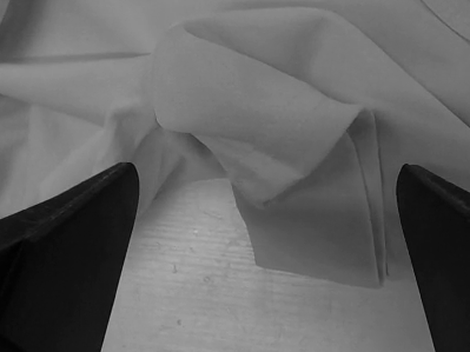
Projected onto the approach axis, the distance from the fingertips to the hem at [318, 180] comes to 0.007 meters.
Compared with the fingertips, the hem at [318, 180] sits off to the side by 0.022 meters to the right.
